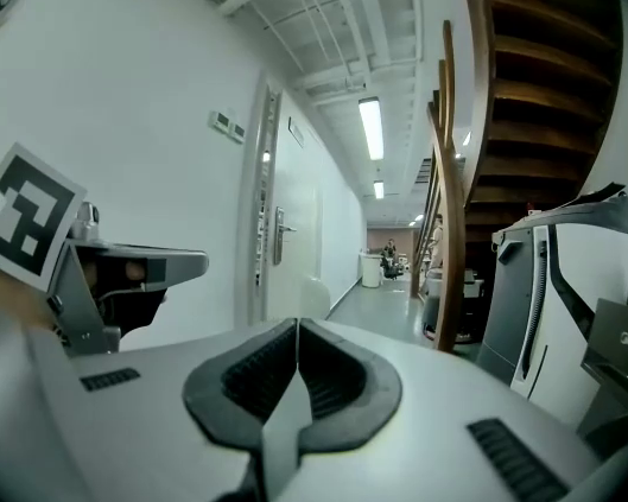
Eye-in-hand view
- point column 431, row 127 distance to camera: 1338 millimeters
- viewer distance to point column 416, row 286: 3106 millimeters
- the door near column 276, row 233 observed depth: 1008 millimeters
